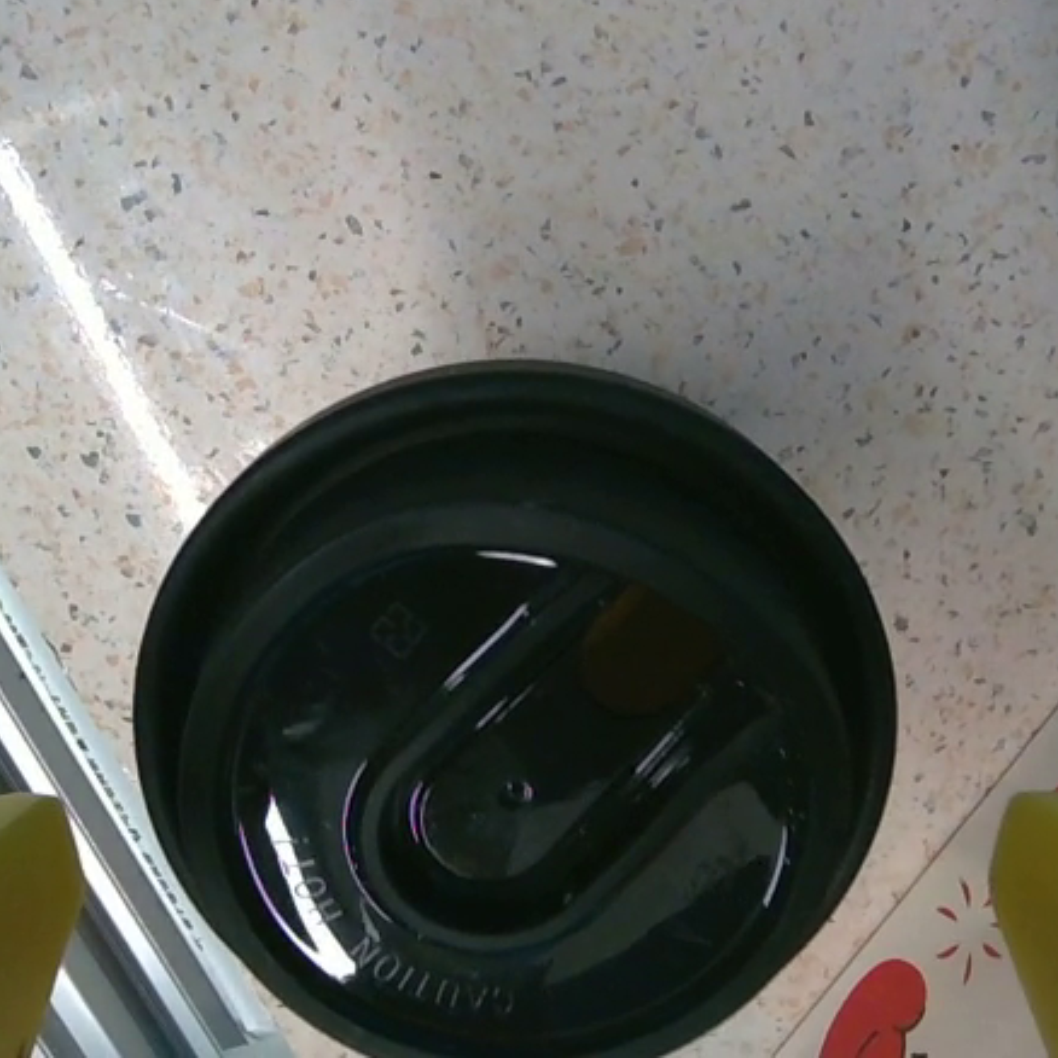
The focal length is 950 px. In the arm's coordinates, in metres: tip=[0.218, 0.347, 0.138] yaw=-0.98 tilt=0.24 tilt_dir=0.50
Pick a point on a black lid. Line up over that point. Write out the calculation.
Black lid: pixel (518, 694)
Going straight down, the gripper lands at: (530, 794)
Offset right in the picture ~ -0.002 m
Offset up in the picture ~ 0.012 m
Picture right, in the arm's axes = (cos(yaw), sin(yaw)) = (cos(-0.98), sin(-0.98)) = (0.557, -0.830)
Picture up, in the arm's axes = (-sin(yaw), cos(yaw)) = (0.830, 0.557)
Move = offset right * picture right + offset up * picture up = -0.002 * (0.557, -0.830) + 0.012 * (0.830, 0.557) = (0.009, 0.008) m
New position = tip + move = (0.218, 0.347) + (0.009, 0.008) = (0.227, 0.355) m
Length of the move = sqrt(0.009**2 + 0.008**2) = 0.012 m
Lined up already (within 0.02 m)? 0.012 < 0.02, so yes
